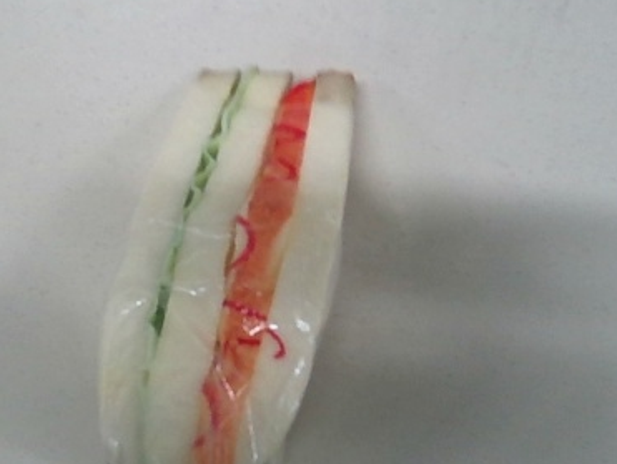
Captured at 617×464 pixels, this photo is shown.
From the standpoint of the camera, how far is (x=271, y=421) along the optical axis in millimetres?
134

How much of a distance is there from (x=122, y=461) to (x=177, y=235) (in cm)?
5.6

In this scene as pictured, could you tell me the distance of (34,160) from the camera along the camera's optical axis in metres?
0.203

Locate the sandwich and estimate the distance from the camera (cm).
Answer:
(228, 311), 14.5 cm

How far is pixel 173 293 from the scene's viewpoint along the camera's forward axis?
14.6 centimetres

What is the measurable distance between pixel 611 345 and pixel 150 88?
16.7cm

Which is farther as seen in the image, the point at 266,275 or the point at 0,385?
the point at 0,385

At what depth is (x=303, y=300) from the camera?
0.494 feet

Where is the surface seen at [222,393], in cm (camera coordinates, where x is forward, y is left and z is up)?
(13.4, 1.8, -3.4)

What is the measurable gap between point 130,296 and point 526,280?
4.98 inches

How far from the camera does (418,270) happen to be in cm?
20.9

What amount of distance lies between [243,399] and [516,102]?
0.401 feet

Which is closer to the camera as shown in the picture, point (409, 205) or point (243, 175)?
point (243, 175)

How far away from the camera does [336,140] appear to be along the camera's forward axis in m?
0.180

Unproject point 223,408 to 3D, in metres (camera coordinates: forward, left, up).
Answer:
(0.132, 0.018, -0.037)

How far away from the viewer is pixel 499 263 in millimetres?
209

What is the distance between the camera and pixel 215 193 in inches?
6.51
